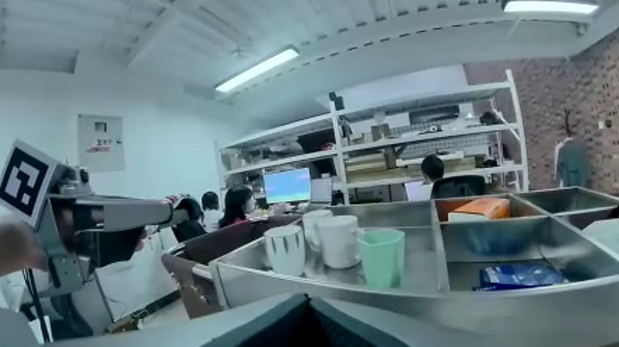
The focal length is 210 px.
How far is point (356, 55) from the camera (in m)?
2.647
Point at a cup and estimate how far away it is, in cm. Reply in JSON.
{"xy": [378, 256], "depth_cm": 27.4}
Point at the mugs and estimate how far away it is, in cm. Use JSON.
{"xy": [336, 238], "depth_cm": 40.5}
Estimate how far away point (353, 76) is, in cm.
279.0
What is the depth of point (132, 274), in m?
1.721
